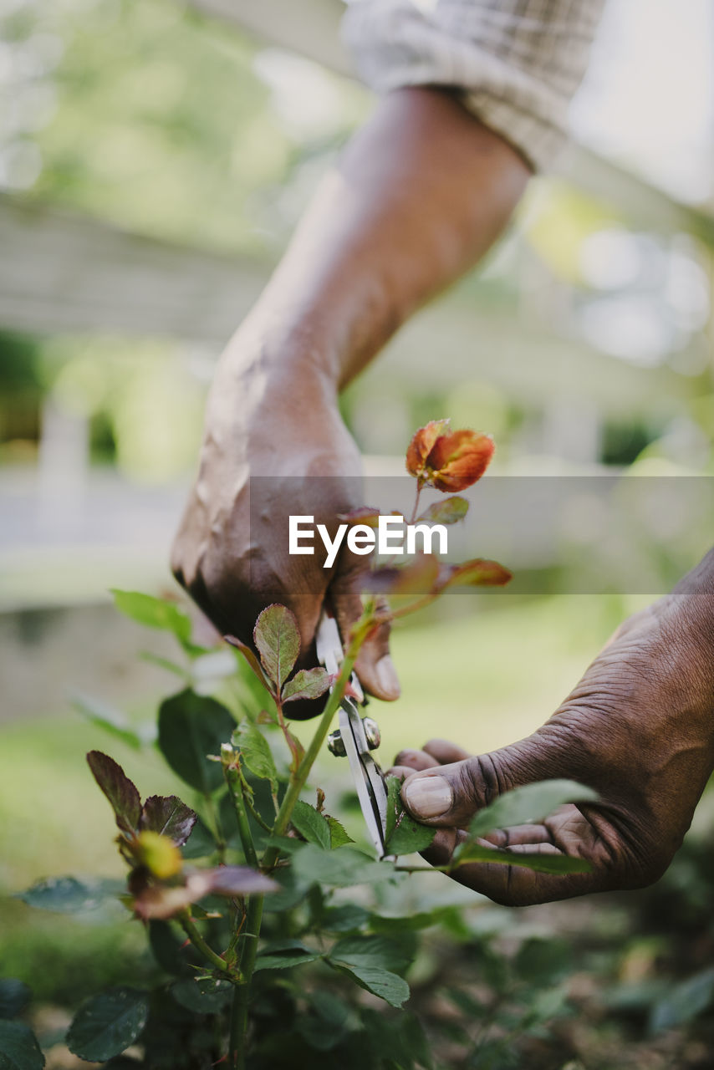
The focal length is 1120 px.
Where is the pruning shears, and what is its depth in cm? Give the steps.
Pixel: (355, 738)
Endpoints: (323, 612), (385, 854)
Size in pixels = √((385 - 323)² + (854 - 612)²) = 250 px
True size ≈ 10.5 cm
Distance from the camera = focal length × true size / size in pixels = 1120 × 10.5 / 250 = 47.0 cm
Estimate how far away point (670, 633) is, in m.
0.501
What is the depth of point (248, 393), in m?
0.577
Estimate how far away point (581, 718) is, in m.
0.468
